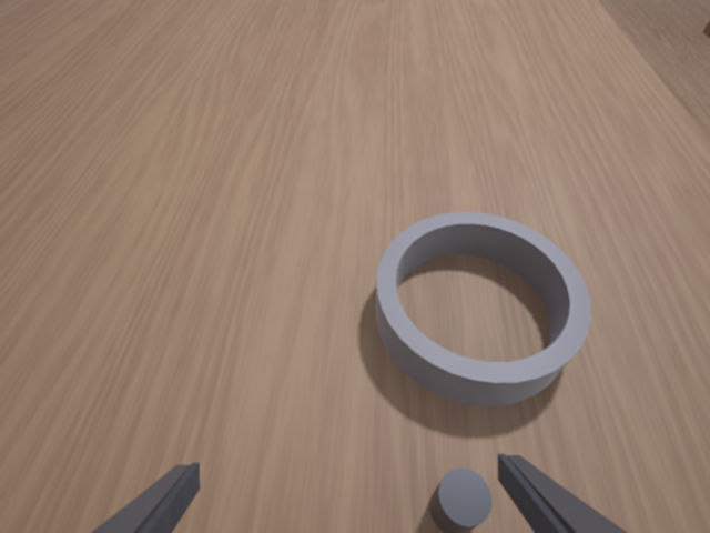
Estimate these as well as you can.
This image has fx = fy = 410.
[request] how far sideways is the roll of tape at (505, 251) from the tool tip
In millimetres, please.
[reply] right 82 millimetres
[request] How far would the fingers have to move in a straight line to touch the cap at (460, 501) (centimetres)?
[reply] 4.6 centimetres
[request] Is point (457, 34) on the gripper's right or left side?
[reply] right
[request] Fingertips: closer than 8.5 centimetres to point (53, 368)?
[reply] nope
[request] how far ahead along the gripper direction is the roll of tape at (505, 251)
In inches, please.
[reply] 4.1 inches
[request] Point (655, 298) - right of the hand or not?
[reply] yep
